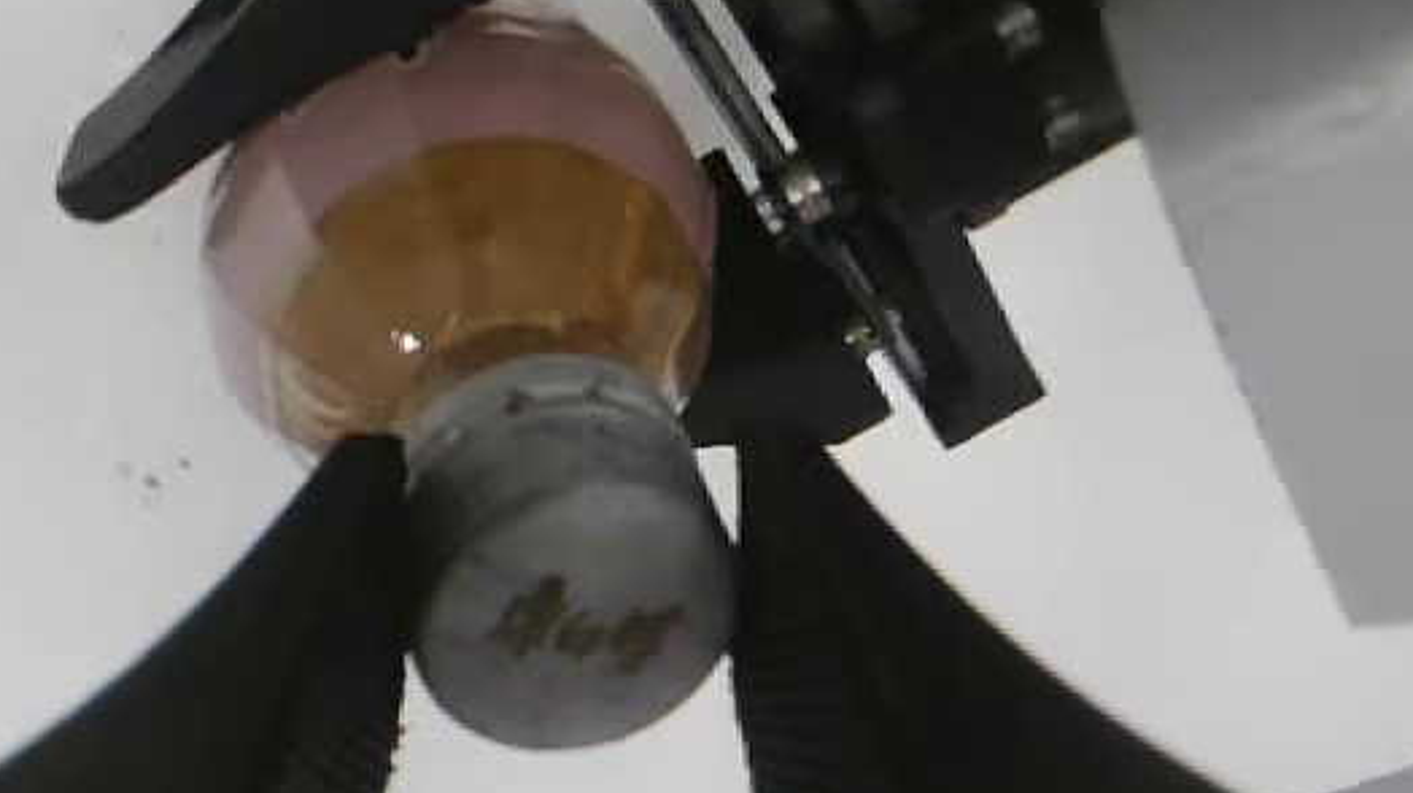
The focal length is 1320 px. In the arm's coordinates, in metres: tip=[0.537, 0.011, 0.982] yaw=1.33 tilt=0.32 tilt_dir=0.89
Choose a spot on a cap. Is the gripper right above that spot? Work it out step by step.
Cap: pixel (570, 586)
Where the gripper would land: (575, 538)
Gap right in the image: about -0.005 m
Gap up in the image: about 0.006 m, ignoring height (the point only appears below the landing spot because of the viewpoint)
Image right, in the arm's axes = (cos(yaw), sin(yaw)) = (cos(1.33), sin(1.33)) = (0.238, 0.971)
Image up, in the arm's axes = (-sin(yaw), cos(yaw)) = (-0.971, 0.238)
Move = gap right * image right + gap up * image up = -0.005 * (0.238, 0.971) + 0.006 * (-0.971, 0.238) = (-0.007, -0.003) m
Target = tip + move = (0.537, 0.011) + (-0.007, -0.003) = (0.530, 0.008) m
Distance to move = sqrt((-0.007)^2 + (-0.003)^2) = 0.008 m
Lined up (within 0.02 m)? 0.008 < 0.02, so yes
